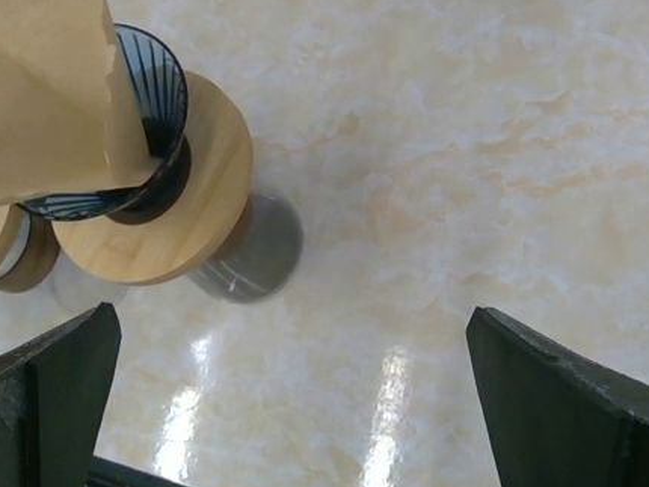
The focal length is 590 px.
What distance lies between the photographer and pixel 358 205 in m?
0.423

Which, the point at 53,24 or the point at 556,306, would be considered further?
the point at 556,306

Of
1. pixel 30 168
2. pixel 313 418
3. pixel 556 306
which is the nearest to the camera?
pixel 30 168

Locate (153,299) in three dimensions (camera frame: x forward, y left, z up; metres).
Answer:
(0.453, 0.132, -0.043)

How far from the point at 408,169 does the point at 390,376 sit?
0.470ft

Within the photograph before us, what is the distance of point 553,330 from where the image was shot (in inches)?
14.43

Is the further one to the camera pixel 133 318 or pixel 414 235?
pixel 133 318

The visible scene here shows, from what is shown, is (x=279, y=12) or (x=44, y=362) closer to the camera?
(x=44, y=362)

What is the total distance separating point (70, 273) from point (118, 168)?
31.1cm

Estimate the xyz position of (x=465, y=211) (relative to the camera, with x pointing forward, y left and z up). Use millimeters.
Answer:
(400, -95, 21)

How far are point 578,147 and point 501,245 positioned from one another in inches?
3.22

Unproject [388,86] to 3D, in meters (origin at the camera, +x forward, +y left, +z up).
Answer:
(0.440, -0.047, 0.116)

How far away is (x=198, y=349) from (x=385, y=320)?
0.140 meters

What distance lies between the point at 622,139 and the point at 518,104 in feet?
0.229

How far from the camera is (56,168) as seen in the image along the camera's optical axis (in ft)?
0.686

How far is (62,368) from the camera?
11.2 cm

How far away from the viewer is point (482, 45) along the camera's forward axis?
16.77 inches

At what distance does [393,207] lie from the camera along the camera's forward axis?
0.416m

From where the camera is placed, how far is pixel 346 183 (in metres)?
0.430

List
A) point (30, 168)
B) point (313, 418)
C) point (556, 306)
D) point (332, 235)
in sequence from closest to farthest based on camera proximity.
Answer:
1. point (30, 168)
2. point (556, 306)
3. point (313, 418)
4. point (332, 235)

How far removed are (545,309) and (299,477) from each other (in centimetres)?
19.1

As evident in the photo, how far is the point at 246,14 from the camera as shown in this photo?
1.620ft

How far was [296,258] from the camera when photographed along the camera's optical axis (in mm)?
426
